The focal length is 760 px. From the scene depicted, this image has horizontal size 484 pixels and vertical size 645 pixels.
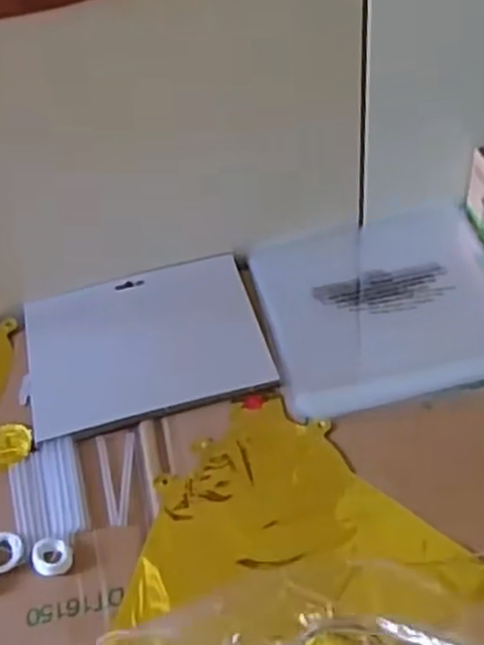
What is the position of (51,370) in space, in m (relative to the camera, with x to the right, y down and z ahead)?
(-0.159, 0.041, 0.636)

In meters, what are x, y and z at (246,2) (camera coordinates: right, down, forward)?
(0.005, -0.276, 0.678)

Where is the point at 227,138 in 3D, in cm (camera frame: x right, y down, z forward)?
(-1.3, -16.7, 70.5)

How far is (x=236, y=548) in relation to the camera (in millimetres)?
504

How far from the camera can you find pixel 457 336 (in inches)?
24.09

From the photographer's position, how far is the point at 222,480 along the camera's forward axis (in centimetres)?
54.3

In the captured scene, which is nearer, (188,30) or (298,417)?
(298,417)

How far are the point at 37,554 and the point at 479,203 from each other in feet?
1.580

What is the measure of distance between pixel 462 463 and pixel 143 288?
32.7cm

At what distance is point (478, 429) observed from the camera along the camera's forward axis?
1.803 feet

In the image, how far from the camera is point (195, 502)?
0.532 metres

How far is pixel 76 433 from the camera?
58.3 centimetres

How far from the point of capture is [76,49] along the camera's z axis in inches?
24.80

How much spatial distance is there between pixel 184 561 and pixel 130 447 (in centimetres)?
10.6

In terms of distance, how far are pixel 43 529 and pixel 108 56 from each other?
15.15 inches

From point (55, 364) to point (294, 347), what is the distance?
20.1 centimetres

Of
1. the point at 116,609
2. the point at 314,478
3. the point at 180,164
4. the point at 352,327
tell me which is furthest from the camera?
the point at 180,164

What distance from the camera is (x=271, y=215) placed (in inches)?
28.68

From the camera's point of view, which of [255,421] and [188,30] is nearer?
[255,421]

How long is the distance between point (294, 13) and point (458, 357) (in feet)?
1.105

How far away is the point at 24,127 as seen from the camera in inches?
24.57

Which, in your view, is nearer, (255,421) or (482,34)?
(255,421)

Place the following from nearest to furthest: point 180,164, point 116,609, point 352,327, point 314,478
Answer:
point 116,609, point 314,478, point 352,327, point 180,164
